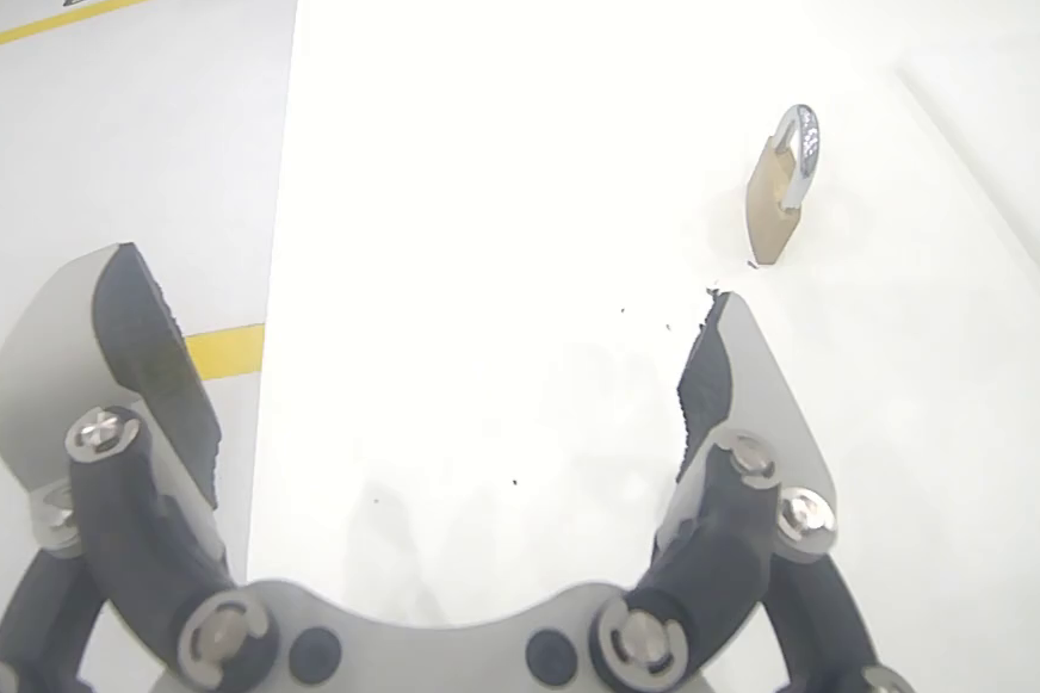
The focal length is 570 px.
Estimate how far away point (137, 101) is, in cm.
159.9
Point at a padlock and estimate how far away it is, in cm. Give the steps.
Location: (782, 195)
Endpoints: (753, 262), (804, 105)
Span in the image = sqrt((804 - 753)^2 + (262 - 105)^2) = 165 px
True span ≈ 6.8 cm
Depth = focal length * true span / span in the image = 570 * 6.8 / 165 = 23.5 cm
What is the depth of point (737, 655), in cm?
17.4
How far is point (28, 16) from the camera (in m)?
2.076
